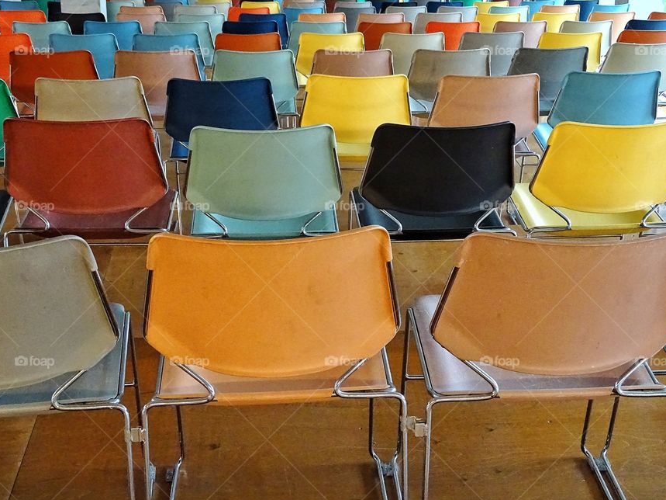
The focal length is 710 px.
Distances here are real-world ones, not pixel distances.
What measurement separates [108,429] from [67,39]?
3972mm

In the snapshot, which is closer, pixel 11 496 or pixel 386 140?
pixel 11 496

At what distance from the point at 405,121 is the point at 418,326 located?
1.79m

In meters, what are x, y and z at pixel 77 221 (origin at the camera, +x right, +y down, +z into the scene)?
(-1.08, -0.12, 3.02)

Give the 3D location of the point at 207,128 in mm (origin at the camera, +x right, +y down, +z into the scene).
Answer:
(-480, -463, 2729)

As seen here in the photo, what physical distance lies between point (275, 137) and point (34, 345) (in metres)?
1.24

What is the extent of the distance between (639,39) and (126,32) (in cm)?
468

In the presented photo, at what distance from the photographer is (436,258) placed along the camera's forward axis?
397cm

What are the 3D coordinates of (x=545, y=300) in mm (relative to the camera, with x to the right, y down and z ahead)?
(538, 129, 1811)

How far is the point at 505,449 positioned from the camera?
8.51ft

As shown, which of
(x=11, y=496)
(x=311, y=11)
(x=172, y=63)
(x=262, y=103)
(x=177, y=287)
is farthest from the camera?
(x=311, y=11)

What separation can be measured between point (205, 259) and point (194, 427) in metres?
1.18

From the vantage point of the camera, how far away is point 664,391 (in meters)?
1.96

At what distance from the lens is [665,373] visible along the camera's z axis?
6.97 feet

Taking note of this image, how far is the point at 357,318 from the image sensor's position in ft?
6.23

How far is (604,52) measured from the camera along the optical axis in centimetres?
767

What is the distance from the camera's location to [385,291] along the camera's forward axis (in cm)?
189

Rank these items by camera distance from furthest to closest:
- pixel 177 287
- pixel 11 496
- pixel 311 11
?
pixel 311 11 → pixel 11 496 → pixel 177 287

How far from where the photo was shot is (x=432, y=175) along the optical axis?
9.28ft

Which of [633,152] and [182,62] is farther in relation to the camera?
[182,62]

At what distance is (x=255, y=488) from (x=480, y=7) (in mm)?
8264

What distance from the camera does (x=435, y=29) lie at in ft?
22.6

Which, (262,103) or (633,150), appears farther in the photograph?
(262,103)
